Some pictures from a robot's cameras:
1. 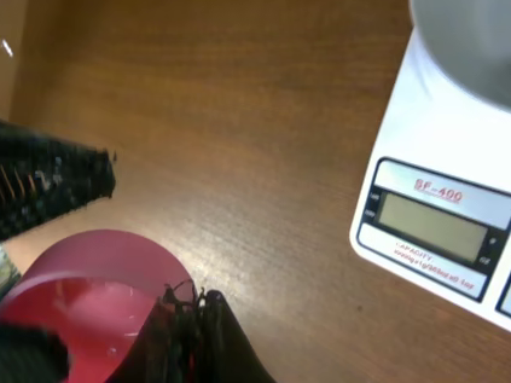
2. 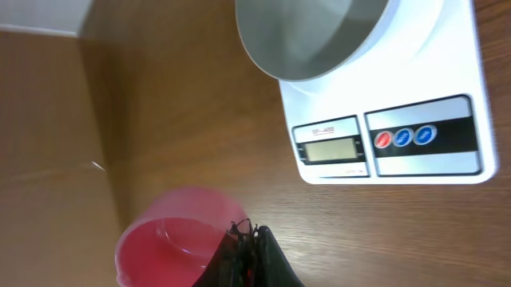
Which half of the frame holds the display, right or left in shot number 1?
right
